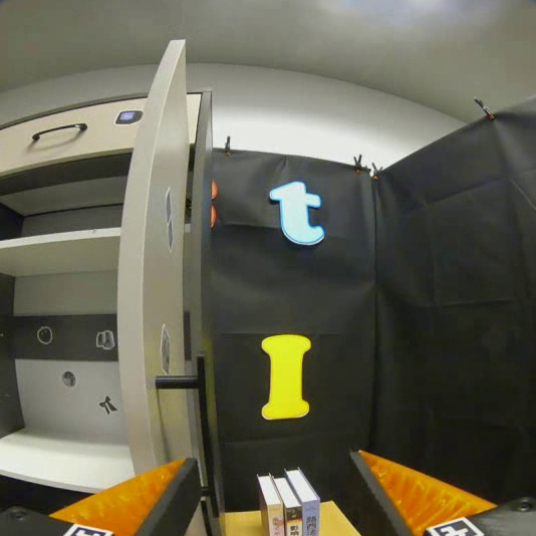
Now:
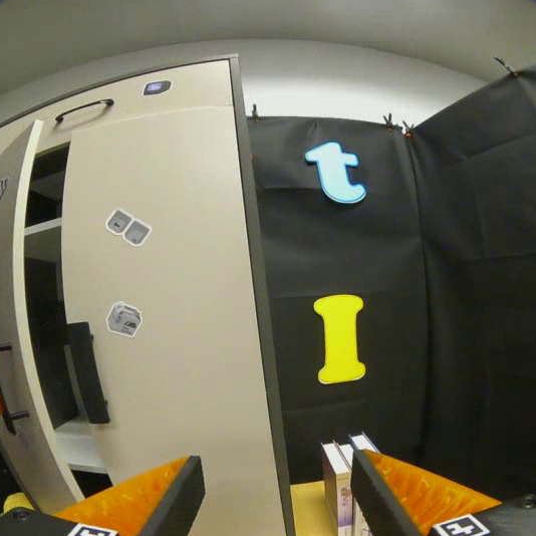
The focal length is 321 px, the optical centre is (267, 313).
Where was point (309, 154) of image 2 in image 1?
[273, 192]
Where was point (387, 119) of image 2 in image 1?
[357, 161]
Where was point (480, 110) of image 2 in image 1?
[449, 155]
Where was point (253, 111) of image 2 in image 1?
[226, 144]
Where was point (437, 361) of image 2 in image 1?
[381, 402]
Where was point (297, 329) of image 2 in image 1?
[243, 365]
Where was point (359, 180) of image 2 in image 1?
[320, 221]
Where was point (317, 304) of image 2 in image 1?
[265, 342]
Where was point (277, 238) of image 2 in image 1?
[232, 275]
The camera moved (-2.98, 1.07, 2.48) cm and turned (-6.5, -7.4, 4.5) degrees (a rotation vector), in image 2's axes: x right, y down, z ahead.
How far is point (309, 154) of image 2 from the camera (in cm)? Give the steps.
In image 1: (273, 192)
Lens distortion: too large to triangulate
Estimated depth ≈ 101.8 cm
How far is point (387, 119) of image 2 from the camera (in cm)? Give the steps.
In image 1: (357, 161)
Lens distortion: too large to triangulate
Estimated depth ≈ 112.2 cm
